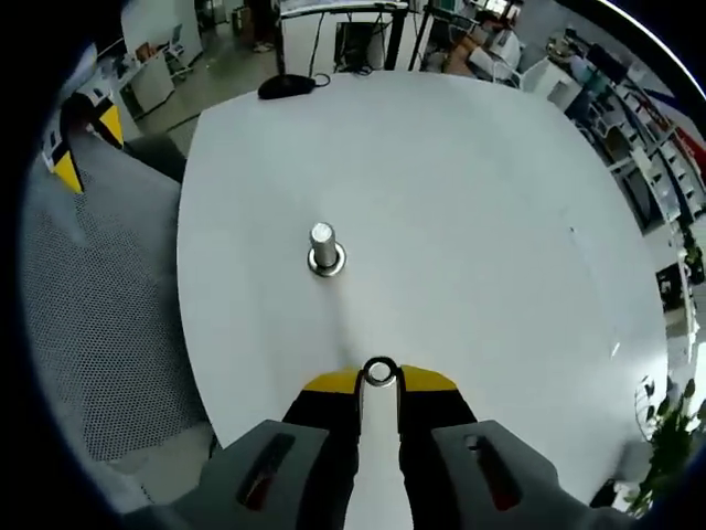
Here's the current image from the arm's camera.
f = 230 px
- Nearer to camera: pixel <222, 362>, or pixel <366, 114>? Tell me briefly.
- The nearer to the camera, of pixel <222, 362> and pixel <366, 114>, is pixel <222, 362>.
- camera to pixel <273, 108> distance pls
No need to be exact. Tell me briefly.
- The camera is separated from pixel <273, 108> by 31 cm.
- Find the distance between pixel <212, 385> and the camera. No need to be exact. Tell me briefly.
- Pixel <212, 385> lies at roughly 18 cm from the camera.
